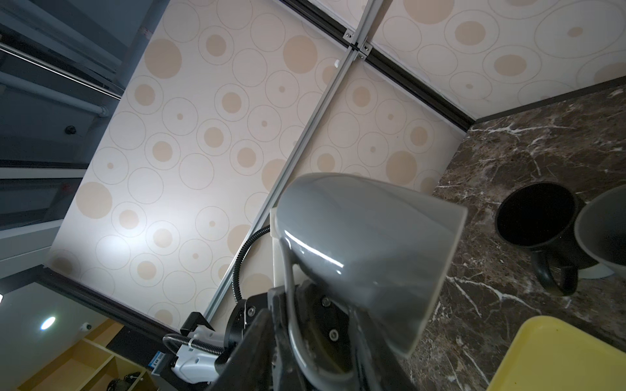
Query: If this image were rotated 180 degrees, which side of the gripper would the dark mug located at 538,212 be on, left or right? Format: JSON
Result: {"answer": "left"}
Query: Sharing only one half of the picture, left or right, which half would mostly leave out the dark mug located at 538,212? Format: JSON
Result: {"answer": "left"}
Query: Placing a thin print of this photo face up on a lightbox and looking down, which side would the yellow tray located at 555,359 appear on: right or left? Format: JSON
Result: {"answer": "right"}
